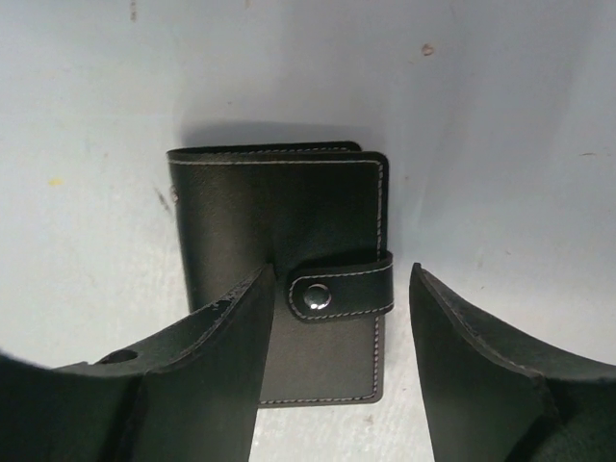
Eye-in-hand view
<question>Can you tell how far the spot at 489,65 is from the camera in metres?</question>
<answer>0.145 m.</answer>
<question>How far is the spot at 489,65 from the spot at 66,46 in metres?</question>
<answer>0.153 m.</answer>
<question>Estimate the camera's range to the spot at 492,360. Measure in metres.</question>
<answer>0.070 m.</answer>
